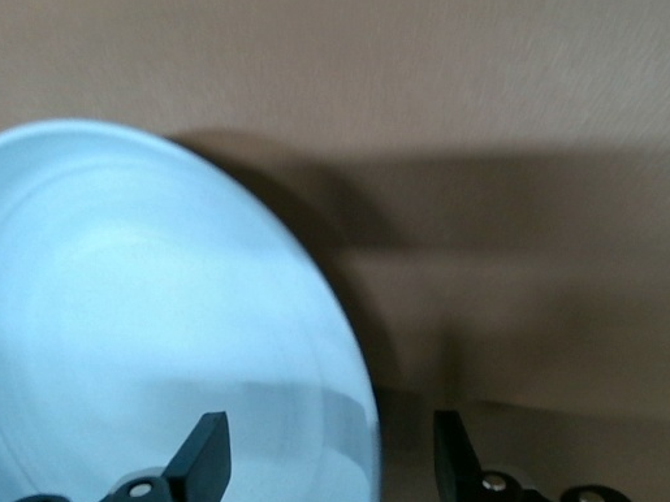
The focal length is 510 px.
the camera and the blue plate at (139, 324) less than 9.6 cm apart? No
